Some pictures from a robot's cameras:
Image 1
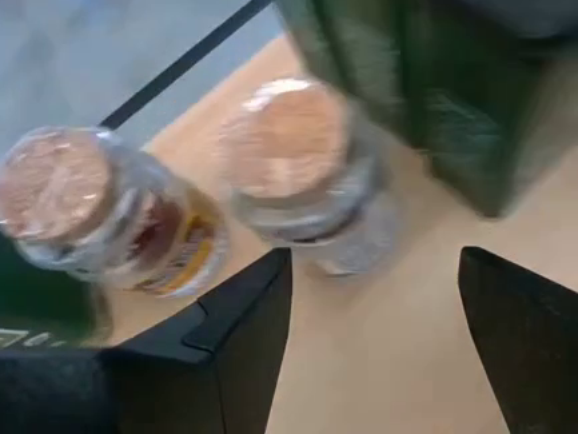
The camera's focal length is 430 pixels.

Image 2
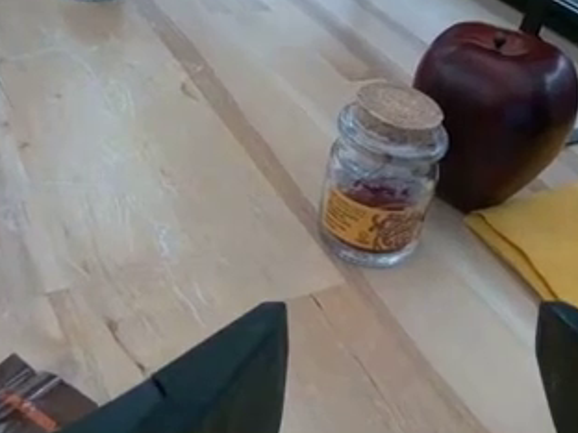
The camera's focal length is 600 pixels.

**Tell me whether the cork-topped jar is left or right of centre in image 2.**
right

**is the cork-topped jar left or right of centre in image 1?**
left

